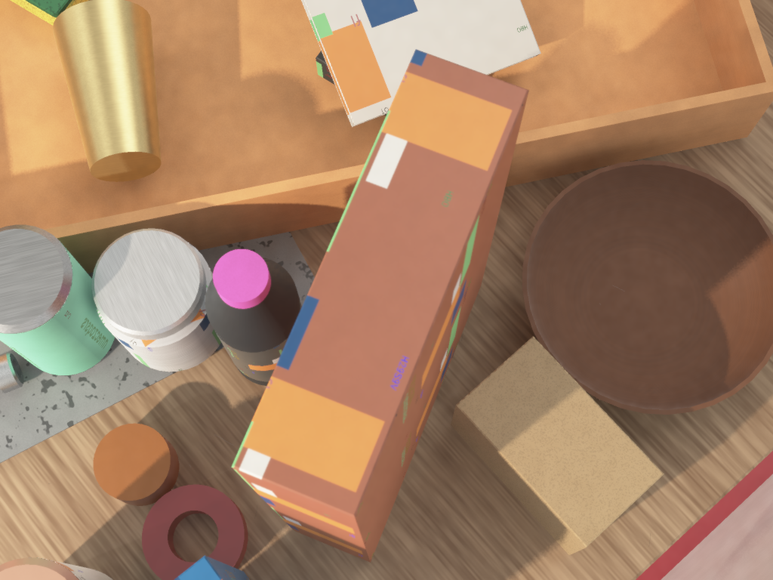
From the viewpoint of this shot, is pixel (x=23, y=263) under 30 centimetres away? No.
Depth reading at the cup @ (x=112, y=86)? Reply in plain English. That's 77.5 centimetres.
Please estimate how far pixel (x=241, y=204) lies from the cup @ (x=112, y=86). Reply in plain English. Just about 12.2 centimetres.
